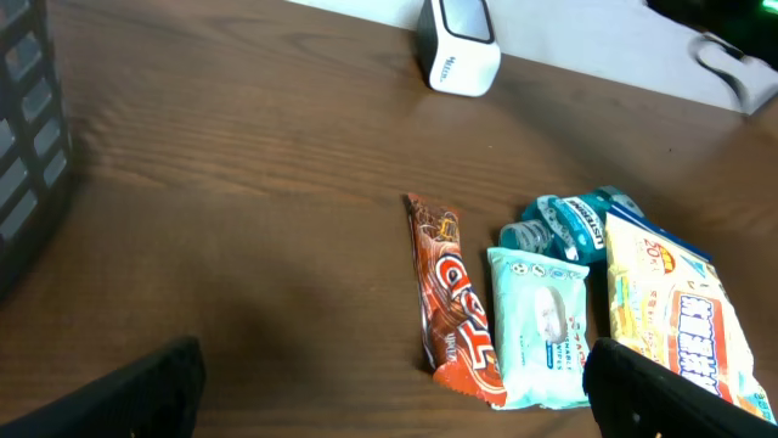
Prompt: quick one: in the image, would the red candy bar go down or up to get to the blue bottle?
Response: Up

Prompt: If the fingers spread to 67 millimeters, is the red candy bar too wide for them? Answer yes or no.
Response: No

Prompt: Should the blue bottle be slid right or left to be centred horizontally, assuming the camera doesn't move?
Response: Left

